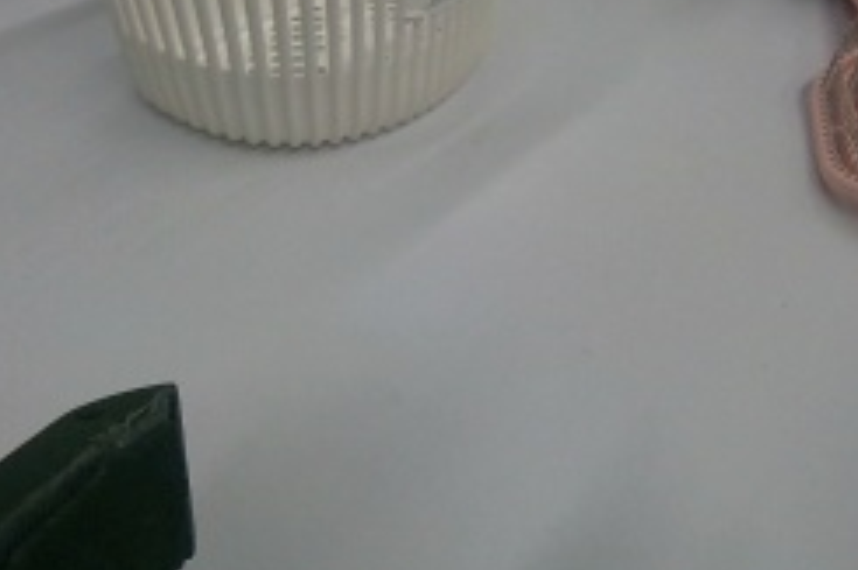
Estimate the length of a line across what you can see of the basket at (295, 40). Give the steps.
Real span ≈ 13.1 cm
Edges: (120, 45), (485, 45)
Apparent span = 485 - 120 = 365 px
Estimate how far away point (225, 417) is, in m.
0.20
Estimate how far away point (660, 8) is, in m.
0.37
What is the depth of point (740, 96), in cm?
32.8
